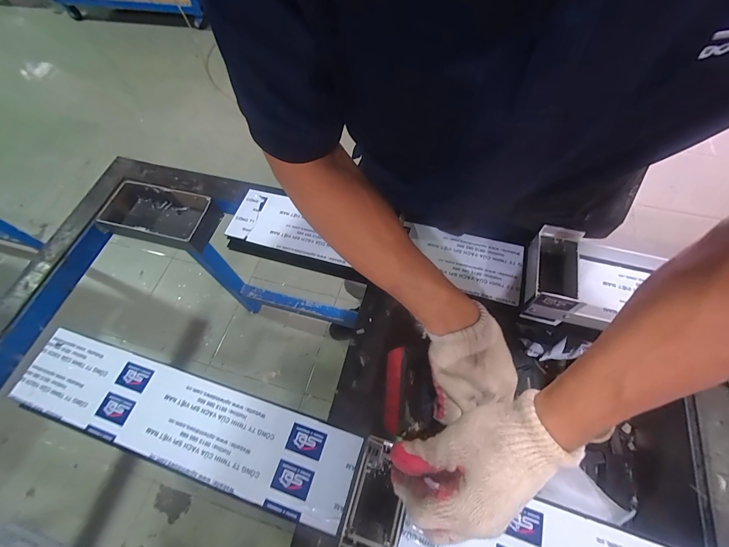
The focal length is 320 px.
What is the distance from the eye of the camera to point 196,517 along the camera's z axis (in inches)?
42.84

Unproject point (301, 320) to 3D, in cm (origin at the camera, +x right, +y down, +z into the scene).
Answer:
(-26.0, 19.8, 135.3)

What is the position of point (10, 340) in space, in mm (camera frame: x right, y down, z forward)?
(-584, 111, 536)

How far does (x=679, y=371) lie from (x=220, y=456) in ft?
1.448

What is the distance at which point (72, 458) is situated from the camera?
1167 millimetres

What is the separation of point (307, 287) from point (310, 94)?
124.5cm

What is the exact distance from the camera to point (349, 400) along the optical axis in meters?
0.452

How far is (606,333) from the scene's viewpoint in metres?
0.261

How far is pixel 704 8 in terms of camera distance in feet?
0.429

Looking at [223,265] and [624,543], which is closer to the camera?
[624,543]

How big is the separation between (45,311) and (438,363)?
0.682m

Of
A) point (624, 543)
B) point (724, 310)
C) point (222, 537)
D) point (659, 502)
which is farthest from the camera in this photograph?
point (222, 537)

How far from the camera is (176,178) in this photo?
2.138 ft

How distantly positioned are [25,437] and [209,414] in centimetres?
150.6

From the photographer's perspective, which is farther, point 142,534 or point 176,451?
point 142,534

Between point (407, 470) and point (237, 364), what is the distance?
45.85 inches

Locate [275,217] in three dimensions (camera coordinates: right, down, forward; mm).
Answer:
(-147, -92, 534)

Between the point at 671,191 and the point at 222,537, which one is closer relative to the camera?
the point at 671,191

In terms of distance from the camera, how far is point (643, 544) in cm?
32.9

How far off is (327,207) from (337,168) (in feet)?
0.134

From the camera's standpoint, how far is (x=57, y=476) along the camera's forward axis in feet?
3.753

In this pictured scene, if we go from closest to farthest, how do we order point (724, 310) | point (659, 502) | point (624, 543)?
point (724, 310) < point (624, 543) < point (659, 502)

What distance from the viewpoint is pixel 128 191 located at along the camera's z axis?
0.668m
